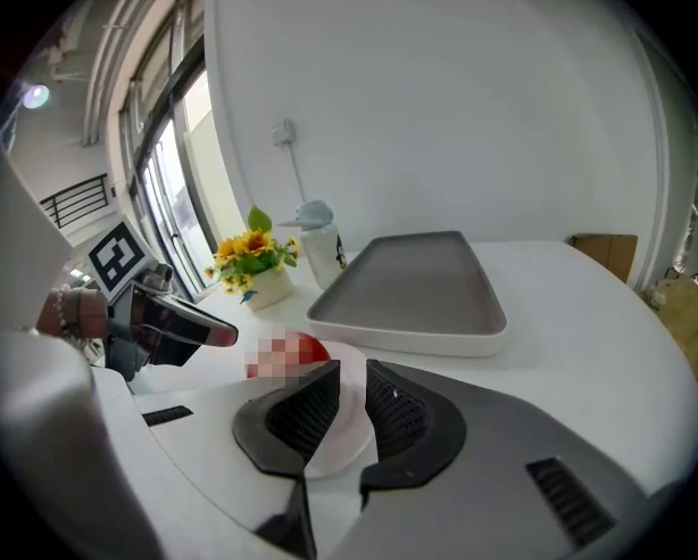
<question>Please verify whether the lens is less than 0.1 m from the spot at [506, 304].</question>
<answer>nope</answer>
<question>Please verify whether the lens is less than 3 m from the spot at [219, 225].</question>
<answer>yep</answer>
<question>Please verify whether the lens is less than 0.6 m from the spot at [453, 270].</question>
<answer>yep</answer>
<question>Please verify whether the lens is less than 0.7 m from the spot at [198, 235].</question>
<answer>nope</answer>
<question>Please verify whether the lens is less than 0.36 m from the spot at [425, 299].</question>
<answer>yep</answer>
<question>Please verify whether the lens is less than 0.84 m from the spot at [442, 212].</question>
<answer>yep</answer>
